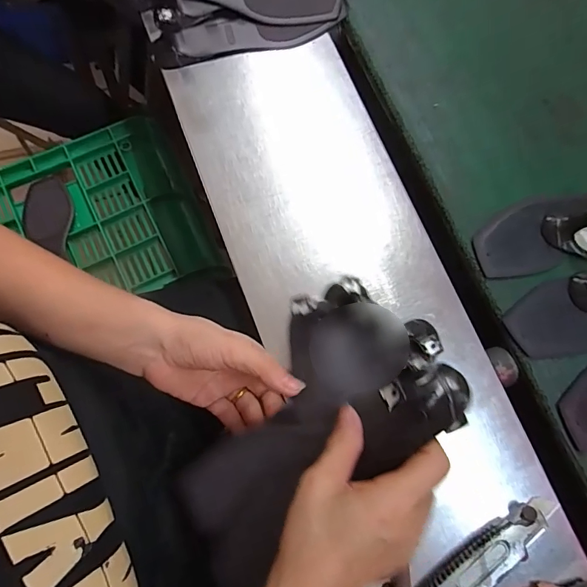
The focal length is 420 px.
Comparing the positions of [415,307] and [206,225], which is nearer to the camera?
[415,307]

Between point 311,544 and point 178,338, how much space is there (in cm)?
16.9

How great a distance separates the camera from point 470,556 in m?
0.324

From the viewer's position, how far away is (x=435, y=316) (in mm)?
399

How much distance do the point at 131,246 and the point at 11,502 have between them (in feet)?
1.707

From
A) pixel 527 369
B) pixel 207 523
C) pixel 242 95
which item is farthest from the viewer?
pixel 242 95

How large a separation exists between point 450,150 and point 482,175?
4.7 centimetres

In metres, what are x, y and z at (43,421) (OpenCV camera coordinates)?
(-0.136, 0.071, 0.232)

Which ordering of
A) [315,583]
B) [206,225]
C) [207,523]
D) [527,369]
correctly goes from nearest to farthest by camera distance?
1. [315,583]
2. [207,523]
3. [527,369]
4. [206,225]

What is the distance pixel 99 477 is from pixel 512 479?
13.22 inches

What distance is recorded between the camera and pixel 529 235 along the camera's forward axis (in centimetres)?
44.7

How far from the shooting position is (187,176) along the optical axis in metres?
0.718

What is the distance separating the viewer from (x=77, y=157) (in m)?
0.729

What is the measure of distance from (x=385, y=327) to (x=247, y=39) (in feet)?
1.256

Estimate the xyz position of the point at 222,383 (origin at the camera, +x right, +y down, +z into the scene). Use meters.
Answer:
(-0.062, 0.080, 0.368)

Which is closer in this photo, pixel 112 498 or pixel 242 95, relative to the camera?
pixel 112 498

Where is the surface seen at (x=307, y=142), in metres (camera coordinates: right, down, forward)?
(0.017, -0.161, 0.462)

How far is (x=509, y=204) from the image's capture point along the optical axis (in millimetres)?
459

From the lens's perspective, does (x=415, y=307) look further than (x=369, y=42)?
No

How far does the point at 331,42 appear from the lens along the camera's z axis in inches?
19.94

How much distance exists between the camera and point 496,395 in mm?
377

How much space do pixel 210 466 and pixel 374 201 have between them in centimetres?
29.7

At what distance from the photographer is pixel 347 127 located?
465 mm
